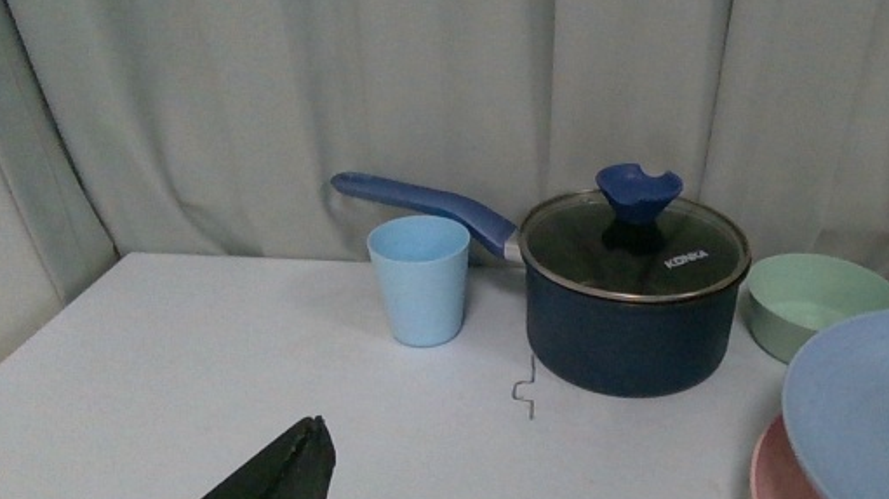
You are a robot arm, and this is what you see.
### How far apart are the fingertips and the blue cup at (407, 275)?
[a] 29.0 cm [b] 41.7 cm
b

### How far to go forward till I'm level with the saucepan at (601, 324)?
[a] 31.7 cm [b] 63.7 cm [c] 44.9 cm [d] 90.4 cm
a

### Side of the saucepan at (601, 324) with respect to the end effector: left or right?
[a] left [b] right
b

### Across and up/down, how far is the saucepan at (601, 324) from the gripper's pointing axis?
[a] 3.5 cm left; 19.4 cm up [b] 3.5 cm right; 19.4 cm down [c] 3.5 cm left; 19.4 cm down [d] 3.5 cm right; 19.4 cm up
b

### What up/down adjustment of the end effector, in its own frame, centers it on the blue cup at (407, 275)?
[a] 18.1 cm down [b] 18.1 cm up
a

